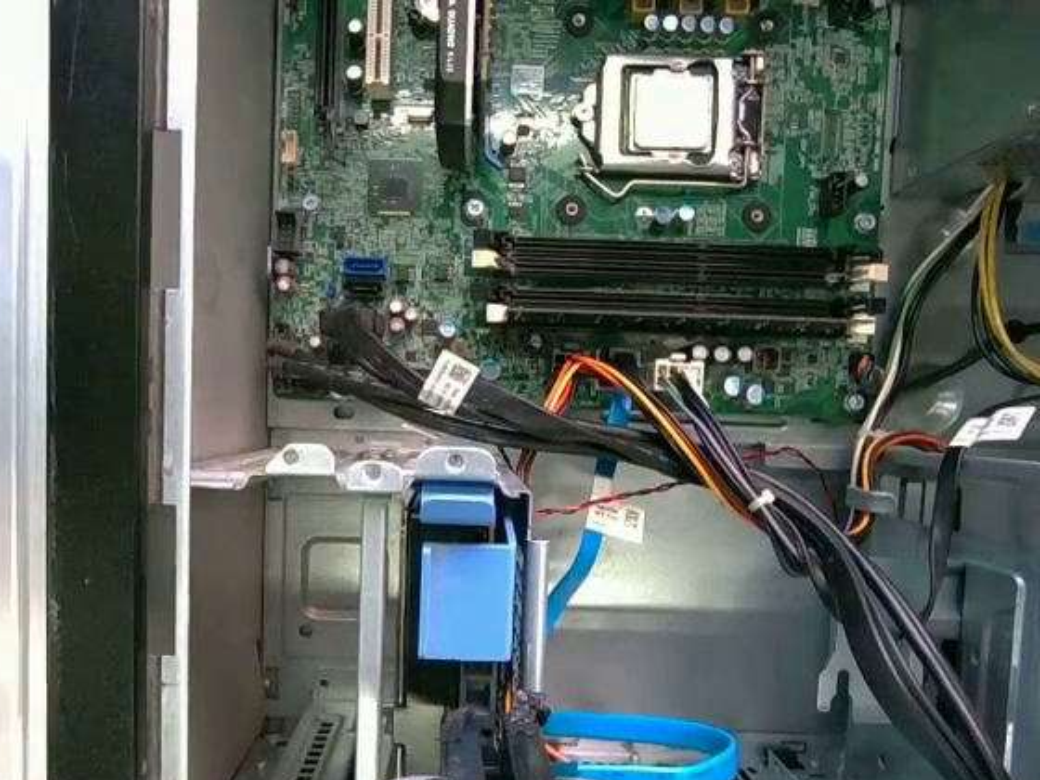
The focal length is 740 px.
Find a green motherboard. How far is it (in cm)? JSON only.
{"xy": [364, 186], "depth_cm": 29.6}
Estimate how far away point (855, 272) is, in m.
0.282
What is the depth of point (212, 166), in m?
0.226
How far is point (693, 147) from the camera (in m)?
0.288
